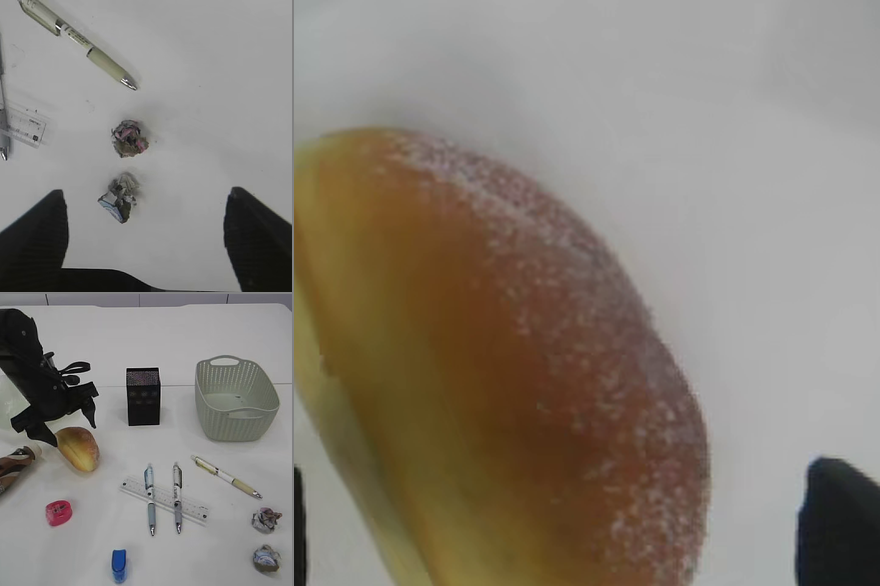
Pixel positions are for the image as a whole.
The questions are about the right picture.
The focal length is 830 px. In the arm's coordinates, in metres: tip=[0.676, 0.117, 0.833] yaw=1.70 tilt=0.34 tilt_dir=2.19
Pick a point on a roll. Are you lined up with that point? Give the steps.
Roll: at (486, 428)
Going straight down, the gripper lands at: (545, 508)
Offset right in the image ≈ -0.008 m
Offset up in the image ≈ 0.013 m
Image right, in the arm's axes = (cos(yaw), sin(yaw)) = (cos(1.70), sin(1.70)) = (-0.129, 0.992)
Image up, in the arm's axes = (-sin(yaw), cos(yaw)) = (-0.992, -0.129)
Move = offset right · image right + offset up · image up = -0.008 · (-0.129, 0.992) + 0.013 · (-0.992, -0.129) = (-0.012, -0.010) m
New position = tip + move = (0.676, 0.117) + (-0.012, -0.010) = (0.664, 0.107) m
Length of the move = √((-0.012)² + (-0.010)²) = 0.016 m
Lined up (within 0.02 m)? 0.016 < 0.02, so yes
